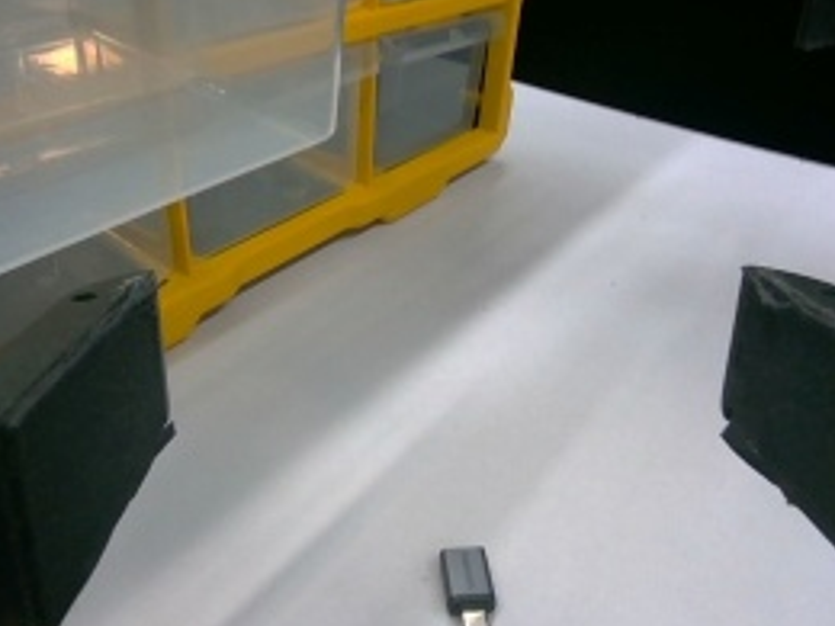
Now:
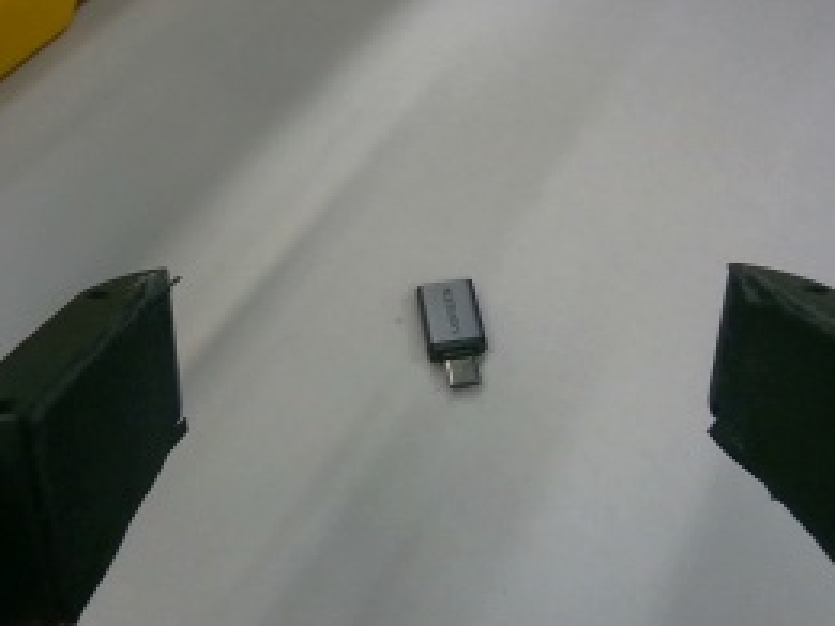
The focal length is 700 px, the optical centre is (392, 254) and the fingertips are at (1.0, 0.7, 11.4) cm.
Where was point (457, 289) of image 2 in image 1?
[473, 554]
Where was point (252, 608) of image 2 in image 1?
out of view
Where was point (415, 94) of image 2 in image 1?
[443, 408]
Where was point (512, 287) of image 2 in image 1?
[516, 562]
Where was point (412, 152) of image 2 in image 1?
[439, 449]
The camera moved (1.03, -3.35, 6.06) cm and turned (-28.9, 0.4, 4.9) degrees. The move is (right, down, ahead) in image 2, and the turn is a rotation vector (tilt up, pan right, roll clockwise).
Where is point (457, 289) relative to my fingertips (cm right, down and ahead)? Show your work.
In image 1: (473, 554)
Lens distortion: small
Corrected for the turn = (473, 554) rotated by (28.9, -0.4, -4.9) degrees = (471, 177)
Shift in y = 177 - 289 = -112 px
Pixels from centre = 177 - 254 = -77 px
Depth = (focal length * move down - pixels from centre * move ahead) / shift = (700 * (-3.35) - (-77) * 6.06) / (-112) = (-2345 - (-466.62)) / (-112) = -1878.38 / (-112) = 16.8 cm
Right of the camera = (x - centre x) * depth / focal length = (457 - 392) * 16.8 / 700 = 1.6 cm
Down from the camera = (y - centre y) * depth / focal length = (289 - 254) * 16.8 / 700 = 0.8 cm
Offset = (right, down, depth) - fingertips = (1.6, 0.8, 16.8) - (1.0, 0.7, 11.4) = (0.6, 0.1, 5.4) cm
Would closing now pinch that exact spot? no
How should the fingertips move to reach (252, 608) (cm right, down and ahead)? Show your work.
In image 1: out of view, so can't triangulate
Estimated depth ≈ 14.4 cm
Right of the camera = (x - centre x) * depth / focal length = (252 - 392) * 14.4 / 700 = -2.9 cm
Down from the camera = (y - centre y) * depth / focal length = (608 - 254) * 14.4 / 700 = 7.3 cm
Offset = (right, down, depth) - fingertips = (-2.9, 7.3, 14.4) - (1.0, 0.7, 11.4) = (-3.9, 6.6, 3.0) cm
Would closing now pinch that exact spot? no
